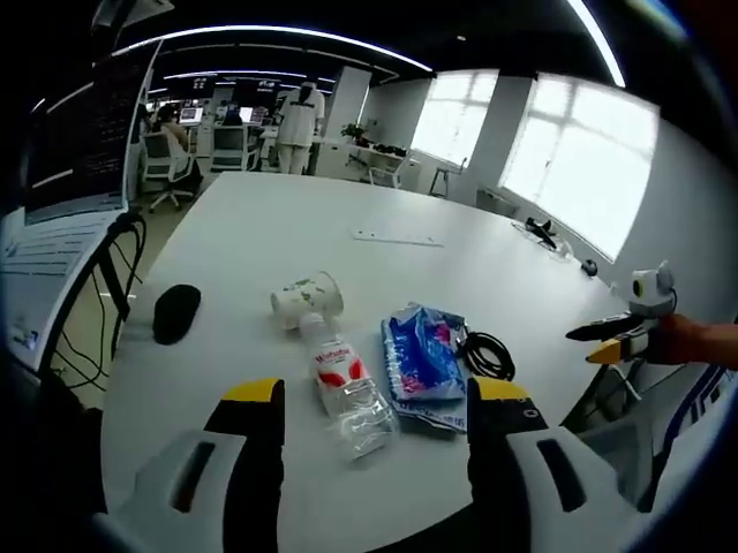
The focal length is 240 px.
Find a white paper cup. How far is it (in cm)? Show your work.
Pixel: (314, 294)
Endpoints: (273, 311), (338, 290)
Apparent size = sqrt((338 - 273)**2 + (311 - 290)**2) = 68 px
Physical size ~ 8.9 cm
Depth = focal length * physical size / apparent size = 240 * 8.9 / 68 = 31.4 cm
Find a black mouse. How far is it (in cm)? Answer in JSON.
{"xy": [175, 310], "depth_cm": 23.8}
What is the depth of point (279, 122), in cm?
229.8
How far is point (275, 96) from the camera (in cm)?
238.9
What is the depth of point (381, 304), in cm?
41.3
